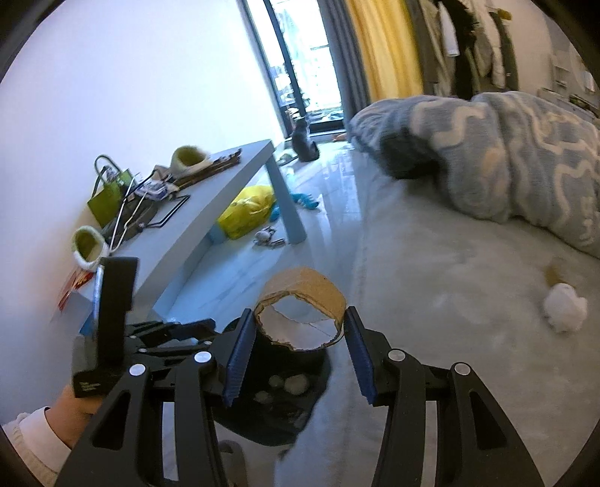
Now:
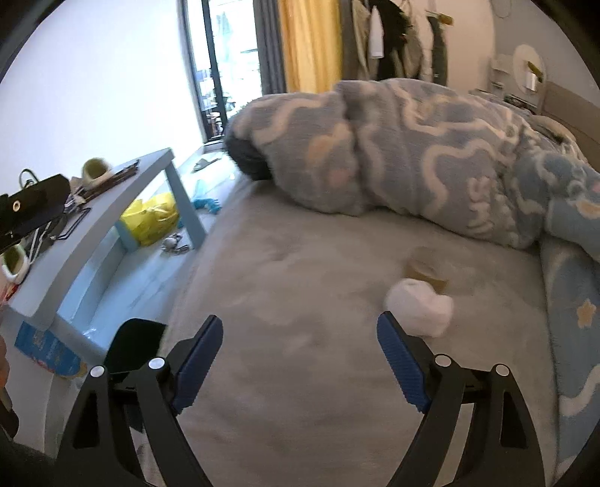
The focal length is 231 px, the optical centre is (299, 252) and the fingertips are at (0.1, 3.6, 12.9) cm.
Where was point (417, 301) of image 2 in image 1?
[571, 301]
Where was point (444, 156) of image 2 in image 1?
[566, 175]
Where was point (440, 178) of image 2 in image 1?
[565, 196]
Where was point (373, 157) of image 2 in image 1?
[522, 171]
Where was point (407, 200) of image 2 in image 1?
[543, 214]
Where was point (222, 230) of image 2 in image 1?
[386, 229]
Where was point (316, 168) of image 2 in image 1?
[487, 177]
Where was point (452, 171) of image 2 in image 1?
[572, 190]
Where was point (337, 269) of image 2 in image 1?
[505, 273]
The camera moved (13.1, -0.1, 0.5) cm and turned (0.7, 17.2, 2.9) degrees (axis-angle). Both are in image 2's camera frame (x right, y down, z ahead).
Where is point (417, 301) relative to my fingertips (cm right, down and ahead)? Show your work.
Match in image 1: (571, 301)
Lens distortion: too large to triangulate
Depth ~ 15.4 cm
Right of the camera ~ 8.9 cm
Down from the camera ~ 3.6 cm
From the fingertips = (right, down, depth) - fingertips = (8.9, 3.6, 15.4) - (0.1, 3.6, 12.9) = (8.8, 0.0, 2.5) cm
Between the fingers? no
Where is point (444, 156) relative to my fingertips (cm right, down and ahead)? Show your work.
Match in image 1: (566, 175)
Lens distortion: too large to triangulate
Depth ~ 23.4 cm
Right of the camera ~ 18.7 cm
Down from the camera ~ -12.4 cm
From the fingertips = (right, down, depth) - fingertips = (18.7, -12.4, 23.4) - (0.1, 3.6, 12.9) = (18.6, -16.0, 10.5) cm
Between the fingers? no
